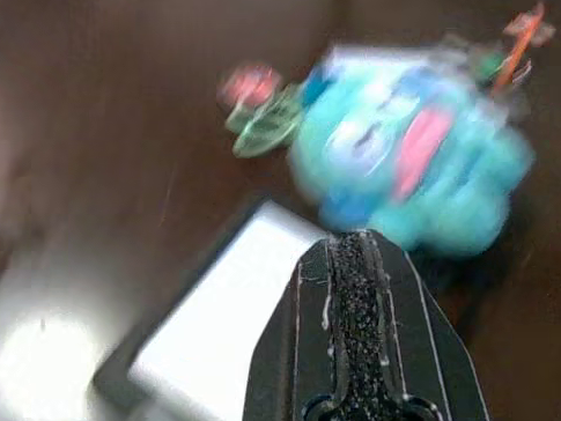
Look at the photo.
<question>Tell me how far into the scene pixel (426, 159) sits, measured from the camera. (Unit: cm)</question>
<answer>18.0 cm</answer>
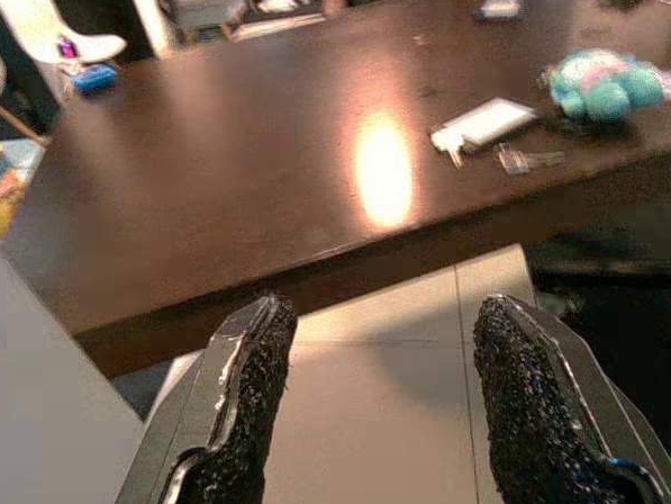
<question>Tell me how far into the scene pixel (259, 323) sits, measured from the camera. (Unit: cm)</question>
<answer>9.0 cm</answer>
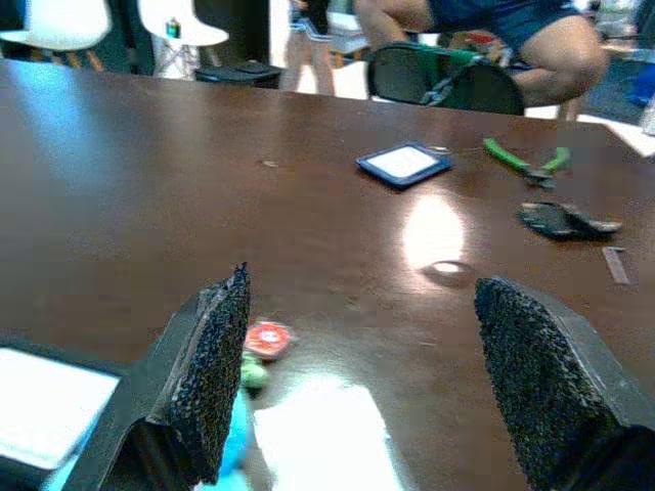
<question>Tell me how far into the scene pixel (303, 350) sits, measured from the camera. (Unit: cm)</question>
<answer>23.7 cm</answer>
